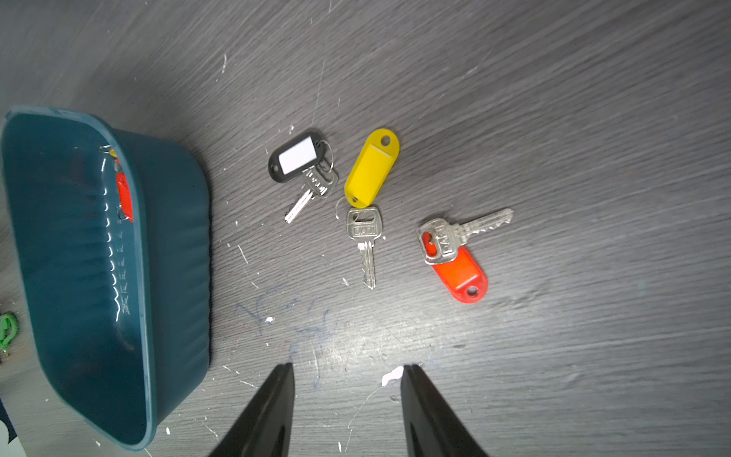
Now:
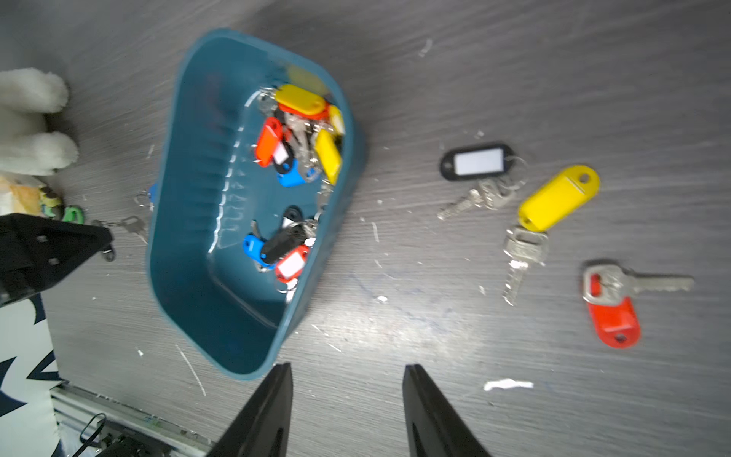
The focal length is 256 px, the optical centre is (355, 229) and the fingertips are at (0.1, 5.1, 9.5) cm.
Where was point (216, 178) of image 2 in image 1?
[96, 247]
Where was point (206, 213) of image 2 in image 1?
[98, 283]
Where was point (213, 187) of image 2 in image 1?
[97, 256]
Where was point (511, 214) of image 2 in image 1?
[342, 198]
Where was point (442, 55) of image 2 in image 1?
[238, 65]
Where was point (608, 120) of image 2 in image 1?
[386, 79]
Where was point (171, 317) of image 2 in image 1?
[72, 405]
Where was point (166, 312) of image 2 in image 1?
[67, 402]
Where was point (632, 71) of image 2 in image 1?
[387, 25]
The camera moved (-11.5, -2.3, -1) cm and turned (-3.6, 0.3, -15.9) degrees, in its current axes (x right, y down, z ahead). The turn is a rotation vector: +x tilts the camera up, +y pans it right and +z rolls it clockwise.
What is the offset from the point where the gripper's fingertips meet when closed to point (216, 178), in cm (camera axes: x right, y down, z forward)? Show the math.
Same point in image 1: (96, 247)
Lens distortion: small
Corrected for the turn = (96, 247) rotated by (3.6, -0.3, 15.9) degrees = (99, 159)
Shift in x = 99 - 216 = -117 px
Pixels from centre = 99 - 355 = -256 px
Depth = (focal length * move right - pixels from centre * move ahead) / shift = (256 * (-11.5) - (-256) * (-1)) / (-117) = (-2944 - 256) / (-117) = -3200 / (-117) = 27.4 cm
Right of the camera: about -14.9 cm
Down from the camera: about -5.1 cm
Offset = (right, down, depth) - fingertips = (-14.9, -5.1, 27.4) - (0.1, 5.1, 9.5) = (-15.0, -10.2, 17.9) cm
Is that point where the fingertips would close? no
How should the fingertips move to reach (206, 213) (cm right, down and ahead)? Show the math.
Same point in image 1: (98, 283)
Lens distortion: small
Corrected for the turn = (98, 283) rotated by (3.6, -0.3, 15.9) degrees = (93, 194)
Shift in x = 93 - 206 = -113 px
Pixels from centre = 93 - 355 = -262 px
Depth = (focal length * move right - pixels from centre * move ahead) / shift = (256 * (-11.5) - (-262) * (-1)) / (-113) = (-2944 - 262) / (-113) = -3206 / (-113) = 28.4 cm
Right of the camera = (x - centre x) * depth / focal length = (206 - 355) * 28.4 / 256 = -16.5 cm
Down from the camera = (y - centre y) * depth / focal length = (213 - 229) * 28.4 / 256 = -1.8 cm
Offset = (right, down, depth) - fingertips = (-16.5, -1.8, 28.4) - (0.1, 5.1, 9.5) = (-16.6, -6.9, 18.9) cm
Is that point where the fingertips would close? no
